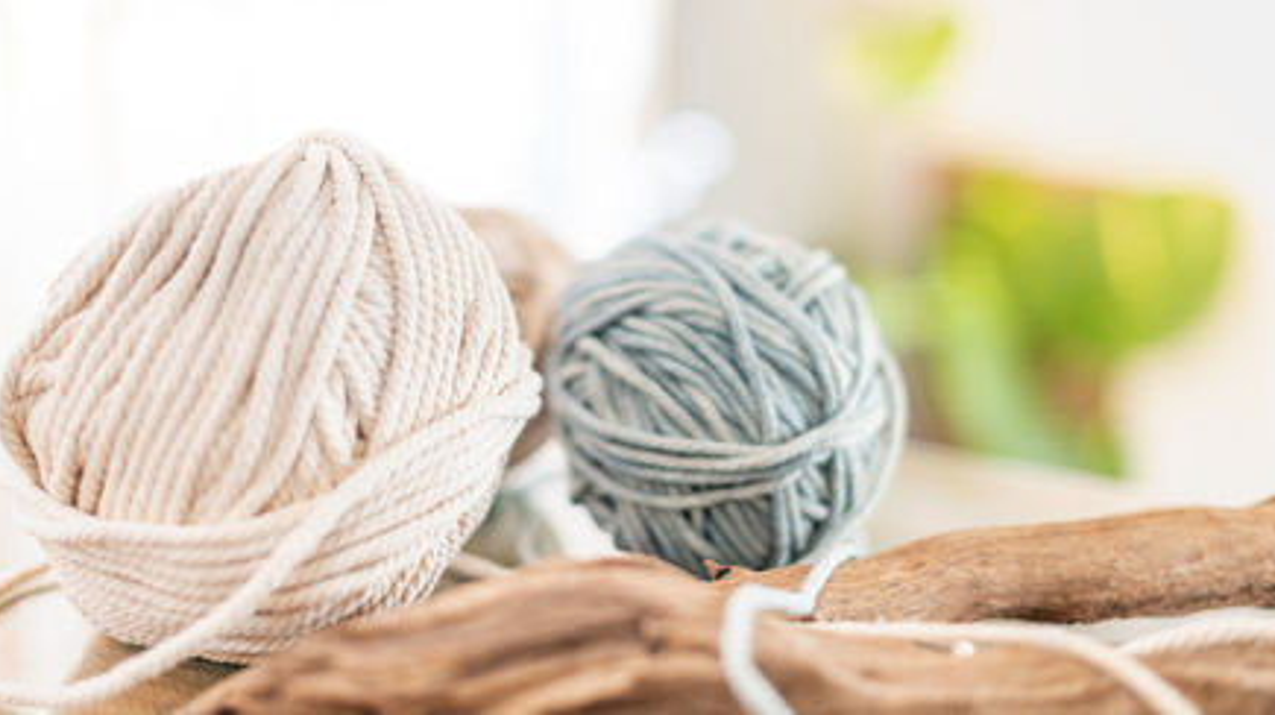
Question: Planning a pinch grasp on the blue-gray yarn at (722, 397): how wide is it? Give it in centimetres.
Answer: around 7.4cm

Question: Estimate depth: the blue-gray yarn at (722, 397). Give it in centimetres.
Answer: around 41.6cm

